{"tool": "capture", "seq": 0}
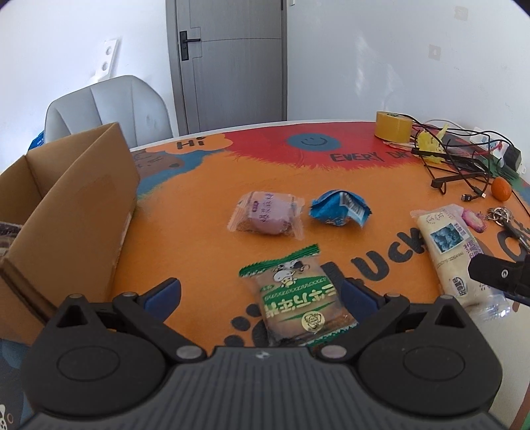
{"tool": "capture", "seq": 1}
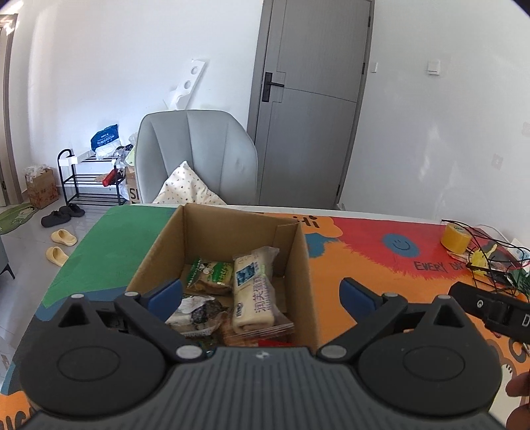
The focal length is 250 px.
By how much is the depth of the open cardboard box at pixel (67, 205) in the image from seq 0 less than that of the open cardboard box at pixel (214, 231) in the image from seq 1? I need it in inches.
7.7 in.
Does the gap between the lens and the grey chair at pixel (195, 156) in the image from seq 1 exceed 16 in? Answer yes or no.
Yes.
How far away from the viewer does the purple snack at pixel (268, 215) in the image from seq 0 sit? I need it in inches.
About 8.1 in.
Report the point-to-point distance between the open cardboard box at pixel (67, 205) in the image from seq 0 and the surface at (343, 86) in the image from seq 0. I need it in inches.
About 50.9 in.
